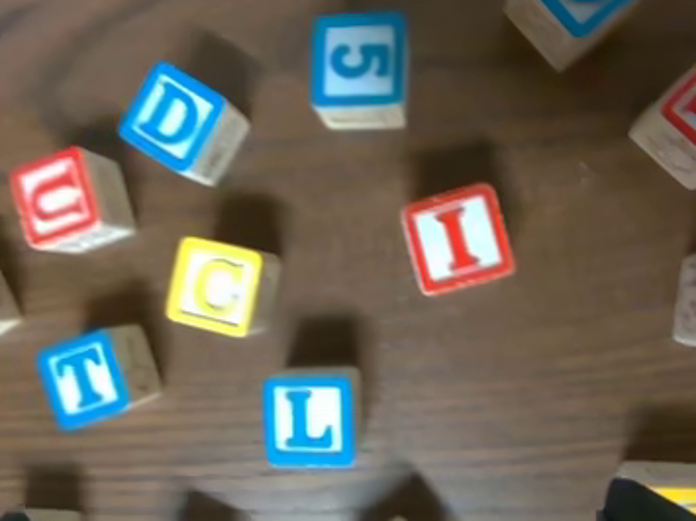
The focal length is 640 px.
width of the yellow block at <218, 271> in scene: 3 cm
